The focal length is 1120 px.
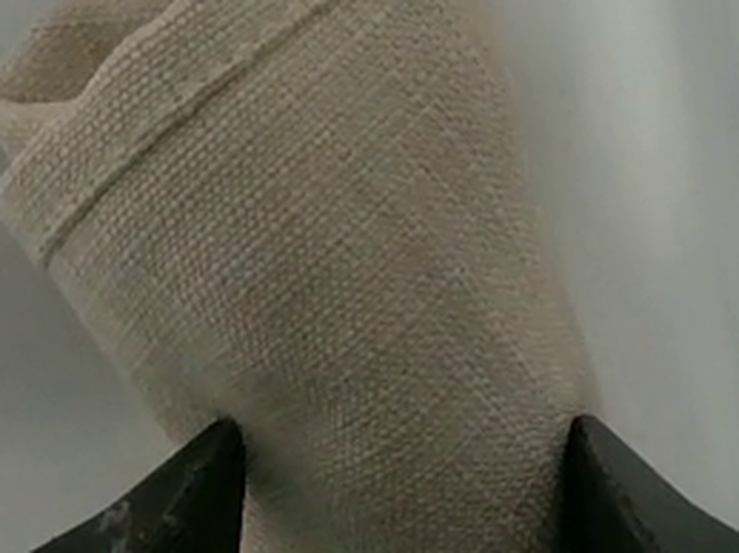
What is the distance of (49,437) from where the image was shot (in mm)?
150

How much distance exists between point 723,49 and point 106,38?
10.3 centimetres

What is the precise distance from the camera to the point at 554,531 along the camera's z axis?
144mm

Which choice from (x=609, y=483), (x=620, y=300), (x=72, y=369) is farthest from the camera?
(x=620, y=300)

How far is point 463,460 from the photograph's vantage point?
0.136 meters

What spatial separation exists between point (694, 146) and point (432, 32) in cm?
7.3

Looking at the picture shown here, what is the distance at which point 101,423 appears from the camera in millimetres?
152

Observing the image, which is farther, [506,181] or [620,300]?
[620,300]

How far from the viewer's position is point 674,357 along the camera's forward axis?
18.7 cm

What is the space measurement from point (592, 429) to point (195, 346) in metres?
0.050

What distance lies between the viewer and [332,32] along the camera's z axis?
12.5 cm

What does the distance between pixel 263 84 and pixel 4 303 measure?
0.048 metres

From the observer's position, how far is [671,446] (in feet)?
0.621

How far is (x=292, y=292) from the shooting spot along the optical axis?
12.9cm

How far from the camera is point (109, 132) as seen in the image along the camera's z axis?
0.125 meters

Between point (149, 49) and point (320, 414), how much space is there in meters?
0.047

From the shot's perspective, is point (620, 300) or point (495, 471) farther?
point (620, 300)

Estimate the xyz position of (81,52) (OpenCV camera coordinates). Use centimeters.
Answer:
(-3.3, -2.6, 13.2)

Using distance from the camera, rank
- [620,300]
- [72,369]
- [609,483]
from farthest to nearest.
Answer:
[620,300] → [72,369] → [609,483]

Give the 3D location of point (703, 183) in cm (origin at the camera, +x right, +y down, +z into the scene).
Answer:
(5.6, -1.5, 18.5)

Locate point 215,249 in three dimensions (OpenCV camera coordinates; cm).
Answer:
(-1.7, -0.3, 12.8)
